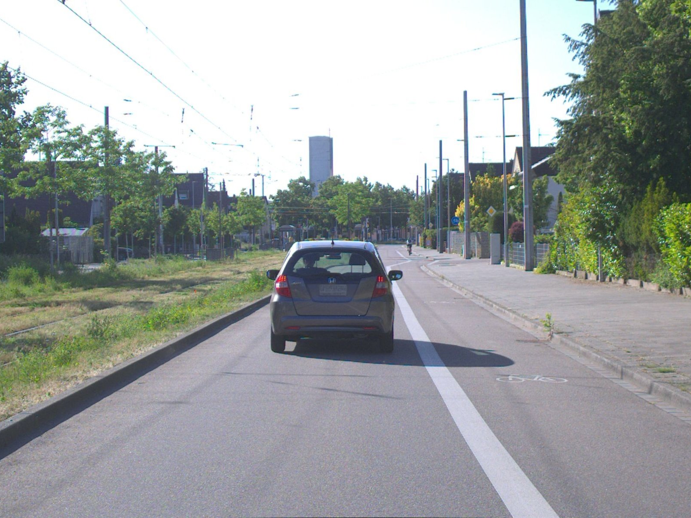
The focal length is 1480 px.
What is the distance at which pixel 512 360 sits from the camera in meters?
18.3

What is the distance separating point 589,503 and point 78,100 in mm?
44828

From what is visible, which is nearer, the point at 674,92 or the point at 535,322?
the point at 535,322

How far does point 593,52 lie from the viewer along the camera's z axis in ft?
149

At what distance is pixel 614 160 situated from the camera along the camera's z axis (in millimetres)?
38453

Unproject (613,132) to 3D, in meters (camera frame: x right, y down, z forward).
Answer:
(7.76, -3.64, 42.87)

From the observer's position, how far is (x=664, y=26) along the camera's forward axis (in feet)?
136

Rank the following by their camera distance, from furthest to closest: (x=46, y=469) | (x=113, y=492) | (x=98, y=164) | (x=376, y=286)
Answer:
(x=98, y=164)
(x=376, y=286)
(x=46, y=469)
(x=113, y=492)

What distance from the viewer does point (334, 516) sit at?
8.15 metres

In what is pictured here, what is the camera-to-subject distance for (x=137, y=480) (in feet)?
30.2

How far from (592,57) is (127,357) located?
31.5 meters

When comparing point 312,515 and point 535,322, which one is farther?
point 535,322

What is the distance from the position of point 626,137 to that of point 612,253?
24.7 feet

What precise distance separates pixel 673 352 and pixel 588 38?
96.1 ft

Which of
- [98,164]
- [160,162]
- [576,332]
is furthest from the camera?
[160,162]

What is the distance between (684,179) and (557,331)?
15755mm

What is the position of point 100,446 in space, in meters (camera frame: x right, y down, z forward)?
(-1.75, 1.34, 10.62)

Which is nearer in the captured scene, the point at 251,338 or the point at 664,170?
the point at 251,338

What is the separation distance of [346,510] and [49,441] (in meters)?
3.36

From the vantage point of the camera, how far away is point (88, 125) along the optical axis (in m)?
52.1

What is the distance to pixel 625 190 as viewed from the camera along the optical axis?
40783mm

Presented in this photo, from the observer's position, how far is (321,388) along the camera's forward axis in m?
14.9

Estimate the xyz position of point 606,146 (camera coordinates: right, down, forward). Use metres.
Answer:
(6.78, -2.91, 38.42)
